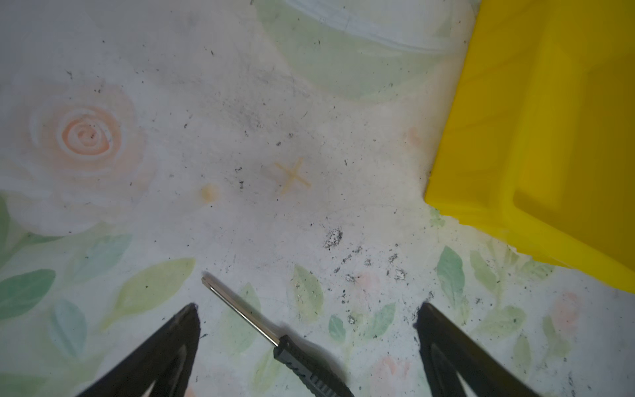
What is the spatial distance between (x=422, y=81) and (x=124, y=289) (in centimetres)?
28.6

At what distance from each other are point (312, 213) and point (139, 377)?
13.2 cm

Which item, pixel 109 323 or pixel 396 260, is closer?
pixel 109 323

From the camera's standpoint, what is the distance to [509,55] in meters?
0.165

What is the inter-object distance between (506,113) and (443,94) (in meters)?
0.078

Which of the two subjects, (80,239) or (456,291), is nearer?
(80,239)

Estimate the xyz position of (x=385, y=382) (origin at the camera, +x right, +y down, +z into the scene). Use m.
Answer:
(0.064, 0.153, 0.191)

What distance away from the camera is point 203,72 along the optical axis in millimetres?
165

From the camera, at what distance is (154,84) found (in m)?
0.157

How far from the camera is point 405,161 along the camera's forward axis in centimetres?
20.3

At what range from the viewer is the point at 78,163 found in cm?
14.5

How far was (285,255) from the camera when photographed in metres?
0.174

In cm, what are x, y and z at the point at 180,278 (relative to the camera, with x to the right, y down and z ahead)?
(-9.1, 5.7, 15.6)

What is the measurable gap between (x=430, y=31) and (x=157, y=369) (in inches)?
11.58

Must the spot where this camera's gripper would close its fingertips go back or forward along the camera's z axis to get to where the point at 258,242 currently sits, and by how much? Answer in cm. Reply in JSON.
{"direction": "forward", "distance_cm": 7.6}

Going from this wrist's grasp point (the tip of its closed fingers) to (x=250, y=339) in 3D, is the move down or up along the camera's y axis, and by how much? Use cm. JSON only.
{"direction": "down", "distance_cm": 5.2}

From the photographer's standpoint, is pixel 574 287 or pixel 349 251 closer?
pixel 349 251

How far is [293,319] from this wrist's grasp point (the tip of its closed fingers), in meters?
0.092

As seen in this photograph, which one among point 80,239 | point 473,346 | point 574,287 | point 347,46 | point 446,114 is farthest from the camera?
point 574,287

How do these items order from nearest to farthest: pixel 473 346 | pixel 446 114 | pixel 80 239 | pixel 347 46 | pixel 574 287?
pixel 473 346, pixel 80 239, pixel 347 46, pixel 446 114, pixel 574 287

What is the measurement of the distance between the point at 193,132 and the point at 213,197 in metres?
0.046

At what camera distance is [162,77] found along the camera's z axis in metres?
0.158

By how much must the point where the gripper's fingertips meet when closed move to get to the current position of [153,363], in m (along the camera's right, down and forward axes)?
(-0.046, -0.003, -0.027)

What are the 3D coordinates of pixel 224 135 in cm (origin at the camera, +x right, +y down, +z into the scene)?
(-6.5, -4.0, 16.7)

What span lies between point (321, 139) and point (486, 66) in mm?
149

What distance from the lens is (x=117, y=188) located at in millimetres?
150

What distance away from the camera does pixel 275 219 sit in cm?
17.3
